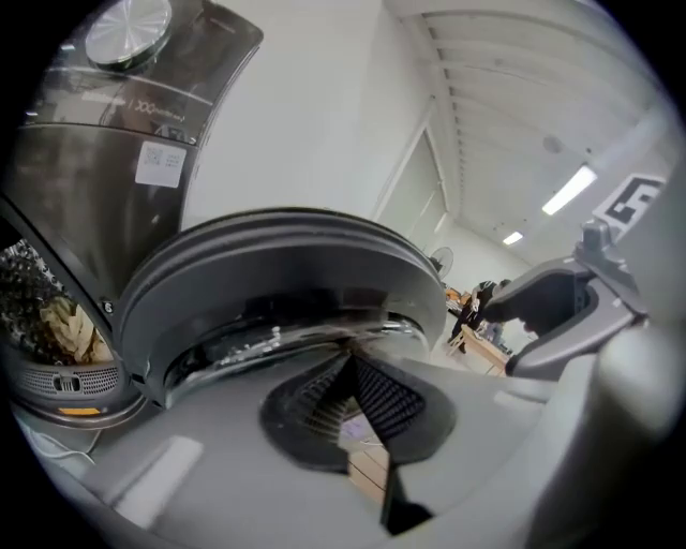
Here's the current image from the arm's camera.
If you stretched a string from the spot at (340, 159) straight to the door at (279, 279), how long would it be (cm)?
114.1 centimeters
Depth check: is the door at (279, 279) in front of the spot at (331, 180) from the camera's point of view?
yes
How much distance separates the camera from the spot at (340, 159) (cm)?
94.0 centimeters
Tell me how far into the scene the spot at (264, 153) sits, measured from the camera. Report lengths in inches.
24.8 inches
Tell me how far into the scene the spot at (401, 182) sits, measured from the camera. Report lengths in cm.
164.3 centimeters
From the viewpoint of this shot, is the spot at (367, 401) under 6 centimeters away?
no
